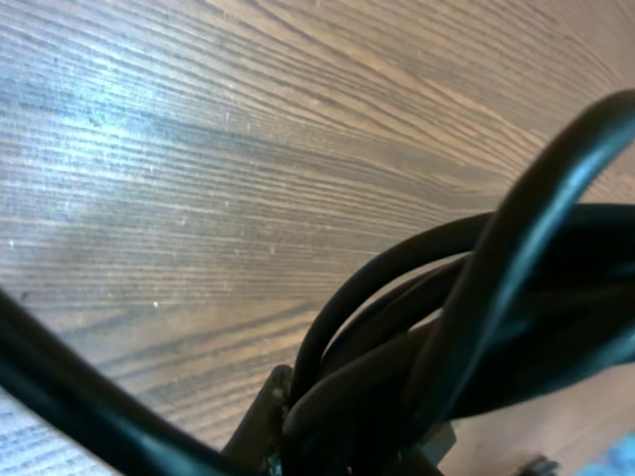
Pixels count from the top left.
[INFO] farther item, the spot at pixel (490, 41) vs the spot at pixel (287, 139): spot at pixel (490, 41)
[INFO] range to the spot at pixel (200, 328) (metres): 0.22
[INFO] the spot at pixel (193, 392) depth (metres): 0.22
